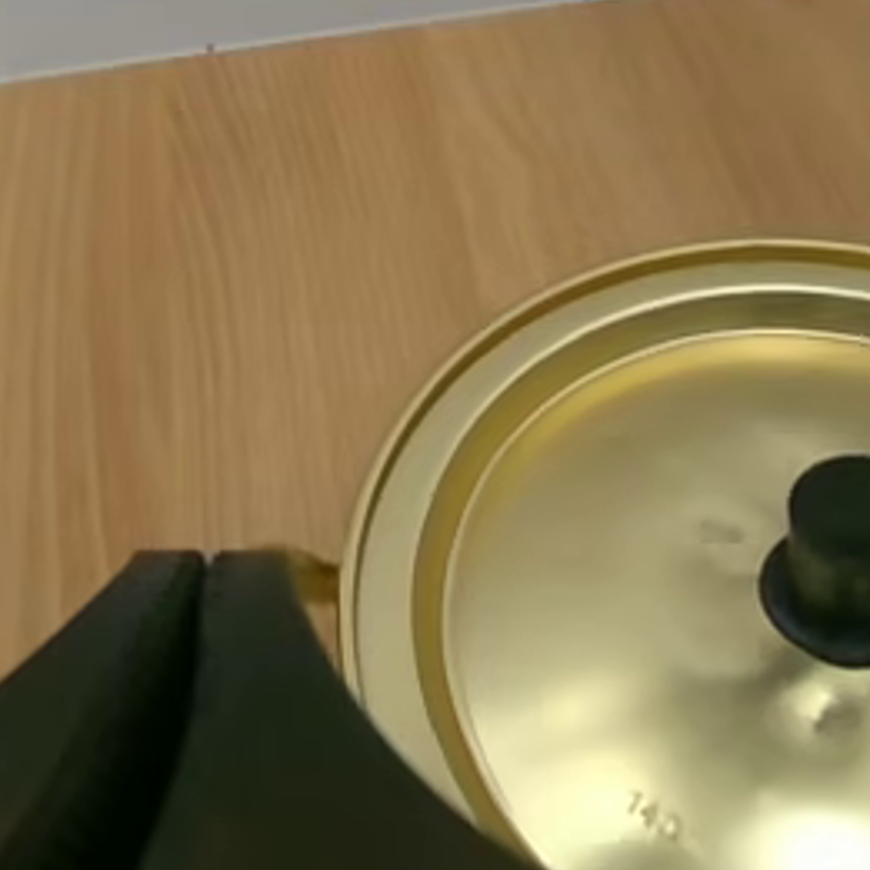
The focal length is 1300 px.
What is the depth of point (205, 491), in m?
0.339
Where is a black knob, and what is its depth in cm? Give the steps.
Position in the image: (841, 585)
Endpoints: (840, 665), (858, 459)
Size in pixels = √((858 - 840)² + (665 - 459)²) = 207 px
Real size ≈ 3.4 cm
Distance from the camera = focal length × real size / size in pixels = 1300 × 3.4 / 207 = 21.4 cm
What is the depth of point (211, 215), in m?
0.412
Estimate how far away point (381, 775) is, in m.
0.076
